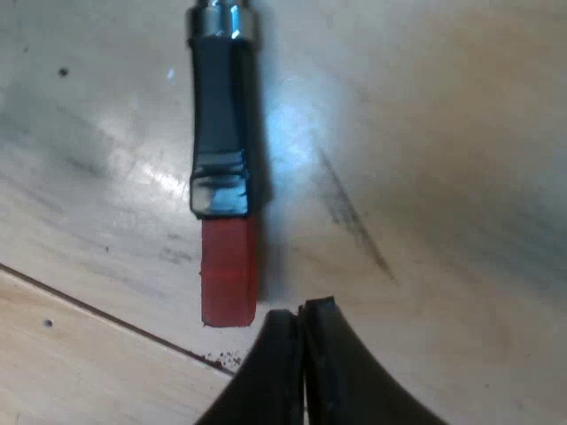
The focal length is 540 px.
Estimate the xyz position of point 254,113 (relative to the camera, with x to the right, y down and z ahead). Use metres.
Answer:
(-0.016, -0.046, 0.230)

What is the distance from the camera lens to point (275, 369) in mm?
86

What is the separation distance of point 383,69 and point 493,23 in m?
0.04

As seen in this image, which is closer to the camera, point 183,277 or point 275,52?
point 275,52

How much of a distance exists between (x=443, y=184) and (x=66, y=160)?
16.6 cm

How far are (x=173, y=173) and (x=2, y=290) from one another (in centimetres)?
10.5

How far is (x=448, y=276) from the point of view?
234mm

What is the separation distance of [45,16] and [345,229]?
0.16 meters

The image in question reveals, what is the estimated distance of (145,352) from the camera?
259 millimetres

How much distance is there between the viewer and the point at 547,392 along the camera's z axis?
23.9 centimetres

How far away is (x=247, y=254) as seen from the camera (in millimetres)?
218

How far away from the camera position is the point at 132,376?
26.2 cm

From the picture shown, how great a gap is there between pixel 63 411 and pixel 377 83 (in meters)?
0.22

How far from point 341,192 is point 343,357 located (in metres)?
0.15

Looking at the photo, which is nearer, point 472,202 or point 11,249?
point 472,202

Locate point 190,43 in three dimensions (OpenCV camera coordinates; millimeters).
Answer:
(-39, -70, 211)

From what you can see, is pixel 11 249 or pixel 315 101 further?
pixel 11 249

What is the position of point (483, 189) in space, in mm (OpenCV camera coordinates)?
(79, -14, 225)

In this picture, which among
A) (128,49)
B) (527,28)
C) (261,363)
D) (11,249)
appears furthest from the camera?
(11,249)

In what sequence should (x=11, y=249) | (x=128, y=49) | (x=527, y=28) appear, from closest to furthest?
1. (x=527, y=28)
2. (x=128, y=49)
3. (x=11, y=249)

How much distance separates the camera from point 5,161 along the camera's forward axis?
249 millimetres

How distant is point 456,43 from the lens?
8.48 inches

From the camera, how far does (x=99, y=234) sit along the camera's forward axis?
0.25 metres
